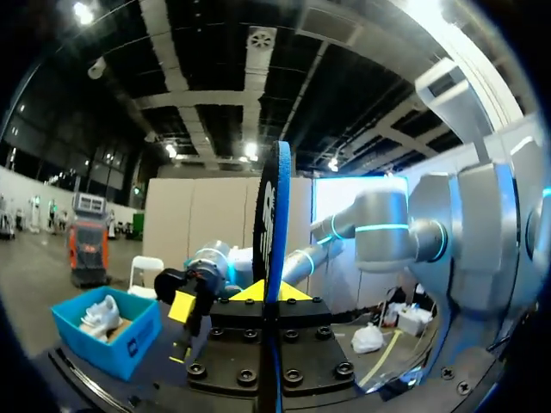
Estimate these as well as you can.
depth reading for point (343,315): 2.12 m.
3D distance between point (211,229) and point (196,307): 2.02 m.
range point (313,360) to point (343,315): 2.69 m.
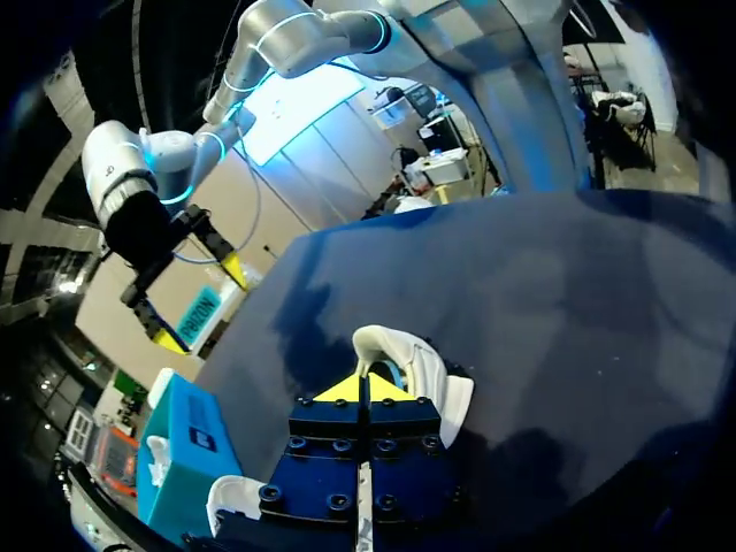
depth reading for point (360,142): 2.41 m.
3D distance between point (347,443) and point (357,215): 2.63 m.
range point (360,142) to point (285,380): 2.67 m.
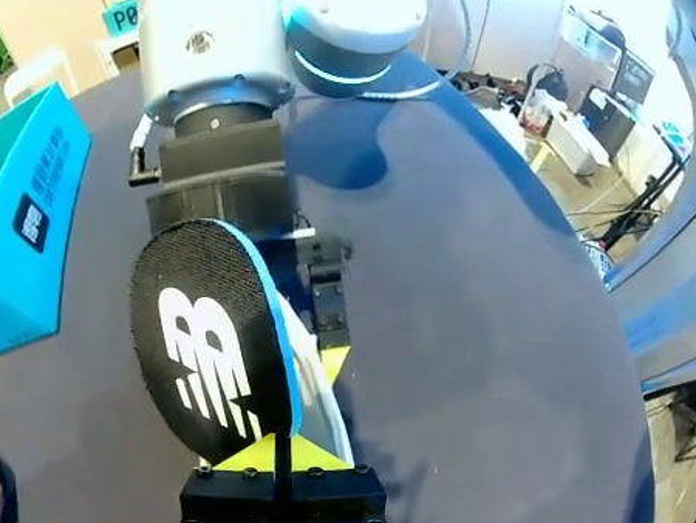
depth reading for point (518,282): 0.32 m.
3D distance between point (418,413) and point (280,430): 0.17 m.
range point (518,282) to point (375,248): 0.16 m.
